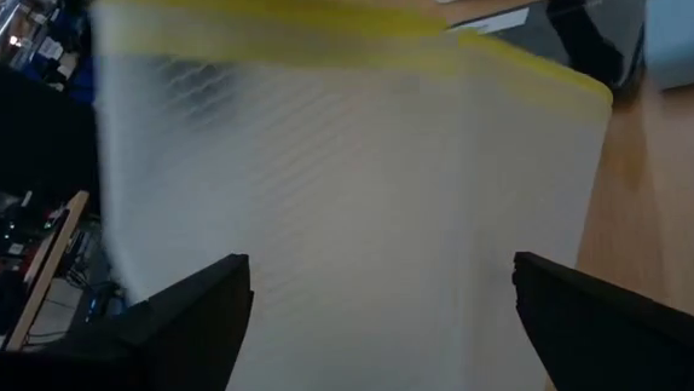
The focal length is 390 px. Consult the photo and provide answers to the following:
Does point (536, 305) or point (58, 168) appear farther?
point (58, 168)

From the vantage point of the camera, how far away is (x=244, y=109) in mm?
109

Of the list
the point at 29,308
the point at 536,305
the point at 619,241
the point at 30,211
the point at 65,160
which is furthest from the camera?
the point at 65,160

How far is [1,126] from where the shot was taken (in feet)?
8.202

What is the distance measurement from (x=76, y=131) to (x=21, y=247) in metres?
0.895

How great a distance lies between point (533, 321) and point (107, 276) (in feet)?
8.914

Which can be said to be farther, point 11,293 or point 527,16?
point 11,293

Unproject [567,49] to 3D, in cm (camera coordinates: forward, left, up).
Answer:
(21.7, -12.3, 8.1)

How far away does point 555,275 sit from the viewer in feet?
0.286

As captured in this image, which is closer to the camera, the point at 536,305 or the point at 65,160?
the point at 536,305

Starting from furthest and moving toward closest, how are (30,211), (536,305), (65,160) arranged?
(65,160) > (30,211) > (536,305)

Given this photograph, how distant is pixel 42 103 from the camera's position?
2.642m

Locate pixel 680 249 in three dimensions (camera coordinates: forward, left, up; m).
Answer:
(0.152, -0.130, -0.021)

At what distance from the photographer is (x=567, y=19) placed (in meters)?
0.225

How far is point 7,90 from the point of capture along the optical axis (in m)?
2.459

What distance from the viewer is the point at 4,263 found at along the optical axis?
241.5 cm

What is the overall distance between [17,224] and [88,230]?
374mm

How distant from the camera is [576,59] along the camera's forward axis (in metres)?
0.211

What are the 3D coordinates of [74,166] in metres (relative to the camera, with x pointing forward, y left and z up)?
(2.758, 1.945, 0.208)

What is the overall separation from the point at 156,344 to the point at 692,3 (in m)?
0.221

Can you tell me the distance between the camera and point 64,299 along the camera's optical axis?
2299 mm

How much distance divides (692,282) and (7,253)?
3214 mm

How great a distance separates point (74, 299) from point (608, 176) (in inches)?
112.08
